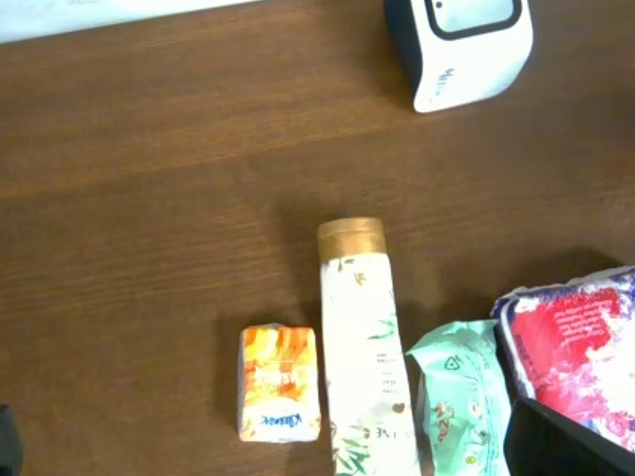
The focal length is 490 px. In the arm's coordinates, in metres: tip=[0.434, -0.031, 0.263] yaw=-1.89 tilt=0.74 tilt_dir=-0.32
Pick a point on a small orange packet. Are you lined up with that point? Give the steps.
Small orange packet: pixel (281, 414)
Where the gripper would land if it went straight down: (265, 410)
Gap right in the picture ~ 0.011 m
Gap up in the picture ~ -0.003 m
Picture right, in the arm's axes = (cos(yaw), sin(yaw)) = (cos(-1.89), sin(-1.89)) = (-0.314, -0.949)
Picture up, in the arm's axes = (-sin(yaw), cos(yaw)) = (0.949, -0.314)
Move = gap right * picture right + gap up * picture up = 0.011 * (-0.314, -0.949) + (-0.003) * (0.949, -0.314) = (-0.006, -0.009) m
New position = tip + move = (0.434, -0.031) + (-0.006, -0.009) = (0.428, -0.040) m
Distance to move = sqrt((-0.006)**2 + (-0.009)**2) = 0.011 m
Lined up (within 0.02 m)? 0.011 < 0.02, so yes
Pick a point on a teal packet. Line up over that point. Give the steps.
Teal packet: pixel (462, 397)
Where the gripper would land if it went straight down: (265, 410)
Gap right in the picture ~ 0.127 m
Gap up in the picture ~ 0.008 m
Picture right, in the arm's axes = (cos(yaw), sin(yaw)) = (cos(-1.89), sin(-1.89)) = (-0.314, -0.949)
Picture up, in the arm's axes = (-sin(yaw), cos(yaw)) = (0.949, -0.314)
Move = gap right * picture right + gap up * picture up = 0.127 * (-0.314, -0.949) + 0.008 * (0.949, -0.314) = (-0.032, -0.123) m
New position = tip + move = (0.434, -0.031) + (-0.032, -0.123) = (0.402, -0.154) m
Distance to move = sqrt((-0.032)**2 + (-0.123)**2) = 0.127 m
Lined up before the move (within 0.02 m)? 0.127 >= 0.02, so no
